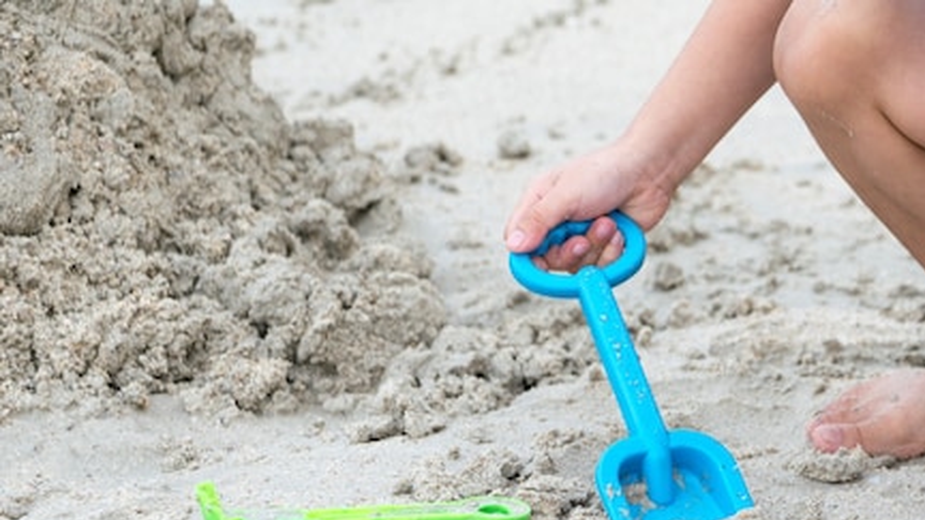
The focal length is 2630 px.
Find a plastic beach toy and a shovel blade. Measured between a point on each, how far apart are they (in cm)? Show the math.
Plastic beach toy: at (651, 450), depth ≈ 156.1 cm
Shovel blade: at (690, 495), depth ≈ 157.3 cm
Difference across the image ≈ 3.5 cm
Depth difference = 157.3 − 156.1 = 1.2 cm
Distance = √(difference across the image² + depth difference²) = √(3.5² + 1.2²) = 3.7 cm
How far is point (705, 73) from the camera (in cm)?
165.5
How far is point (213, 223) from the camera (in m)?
1.852
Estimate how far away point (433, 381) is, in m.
1.767
